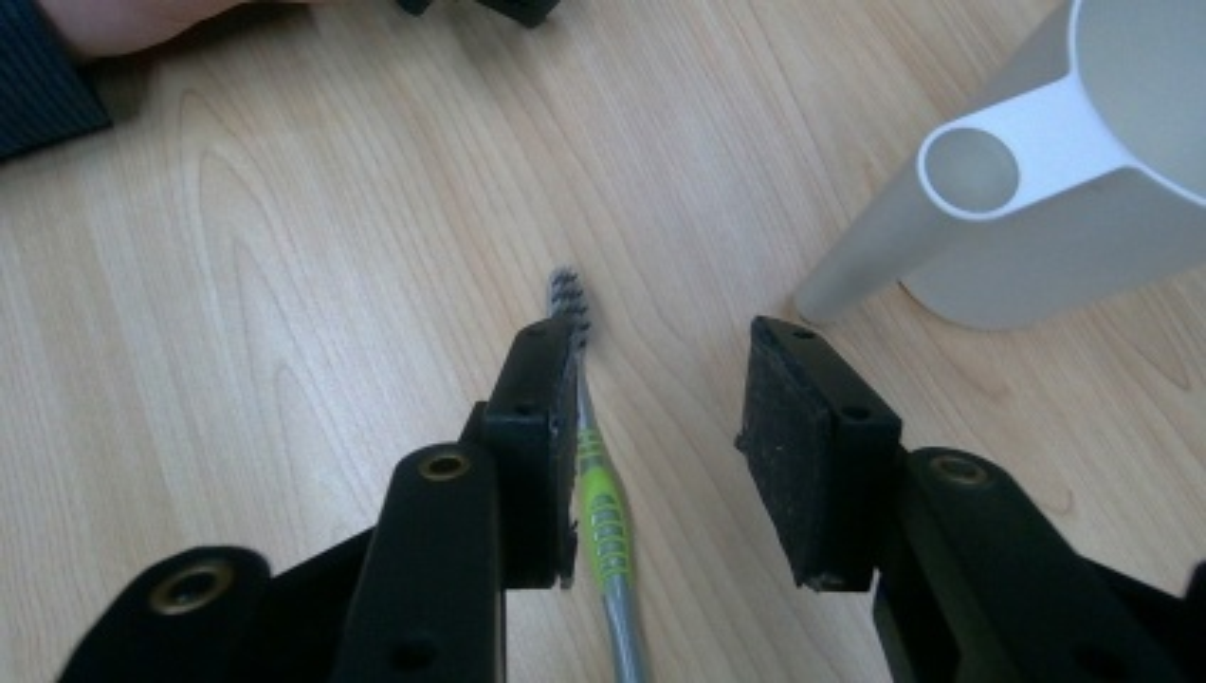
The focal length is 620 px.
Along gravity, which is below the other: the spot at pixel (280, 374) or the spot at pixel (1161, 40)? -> spot at pixel (280, 374)
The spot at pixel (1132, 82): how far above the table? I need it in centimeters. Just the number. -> 5.8
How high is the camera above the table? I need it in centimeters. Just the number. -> 21.1
